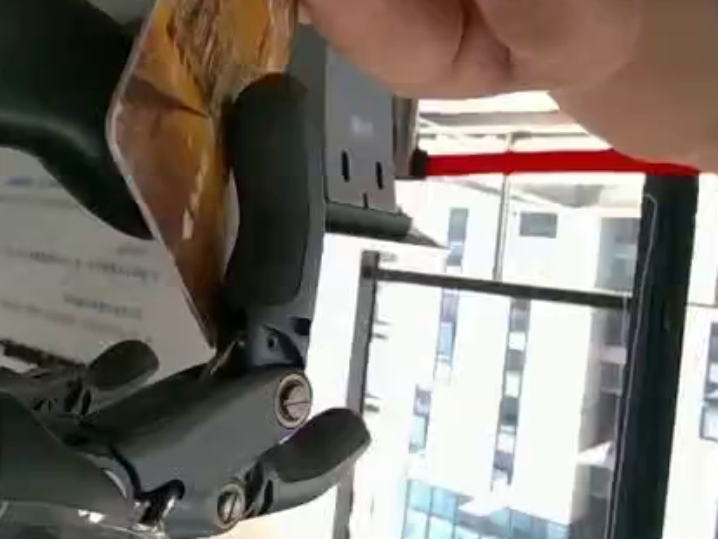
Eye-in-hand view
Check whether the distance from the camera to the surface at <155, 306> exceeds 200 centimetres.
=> yes
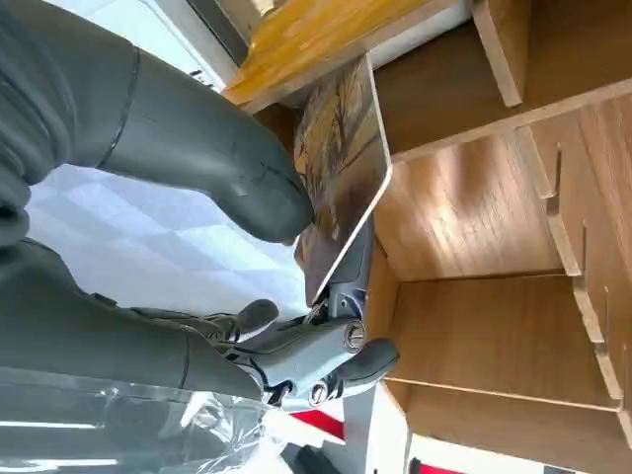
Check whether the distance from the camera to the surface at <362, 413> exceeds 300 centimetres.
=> no
